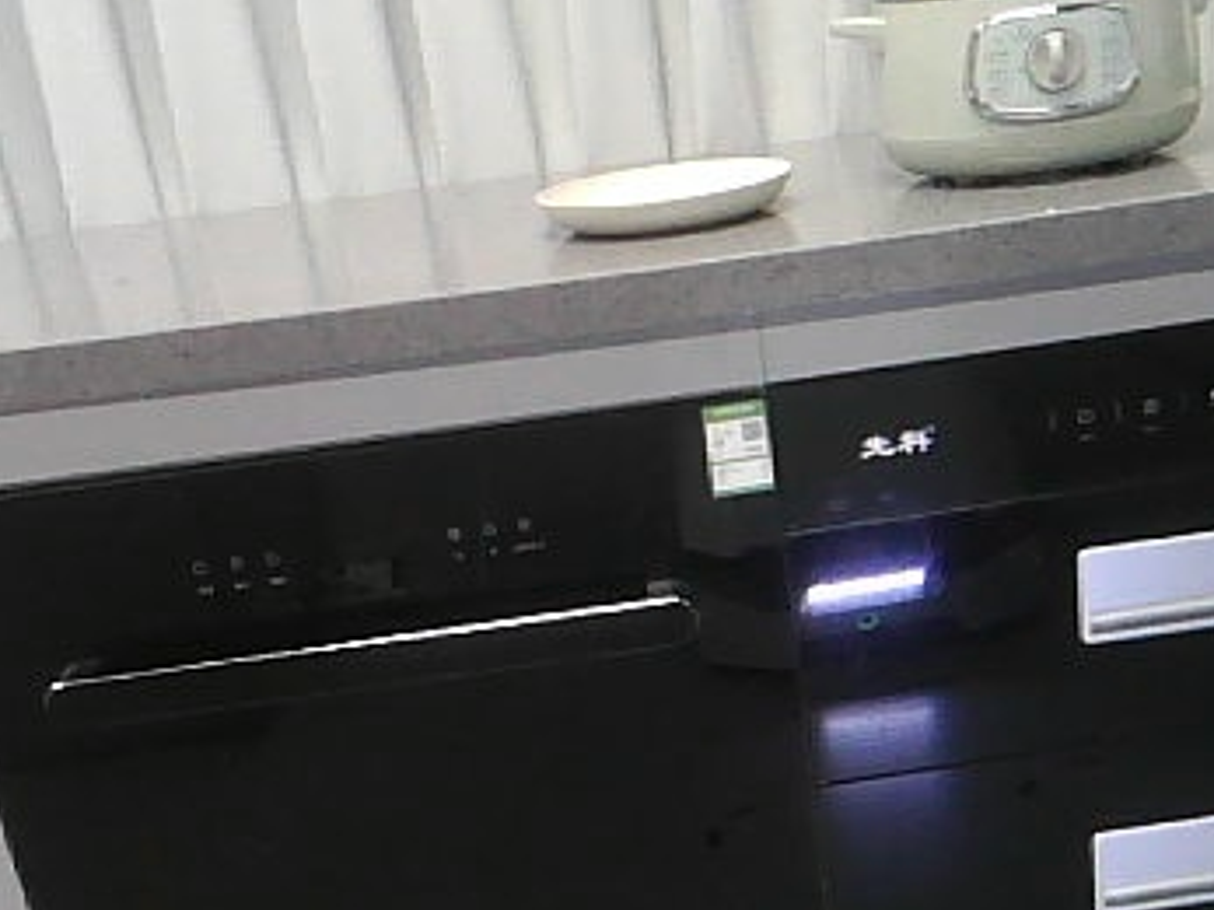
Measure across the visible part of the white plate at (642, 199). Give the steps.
Actual size ≈ 17.1 cm
Opposite edges: (549, 213), (784, 180)
Size in the image = sqrt((784 - 549)^2 + (213 - 180)^2) = 237 px
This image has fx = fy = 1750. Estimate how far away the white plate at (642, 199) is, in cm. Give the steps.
Distance = focal length * actual size / size in the image = 1750 * 17.1 / 237 = 126.3 cm
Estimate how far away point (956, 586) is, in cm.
126.2
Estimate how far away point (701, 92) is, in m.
1.706
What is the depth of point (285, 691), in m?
1.222
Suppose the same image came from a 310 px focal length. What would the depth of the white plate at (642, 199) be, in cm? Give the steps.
Distance = focal length * actual size / size in the image = 310 * 17.1 / 237 = 22.4 cm
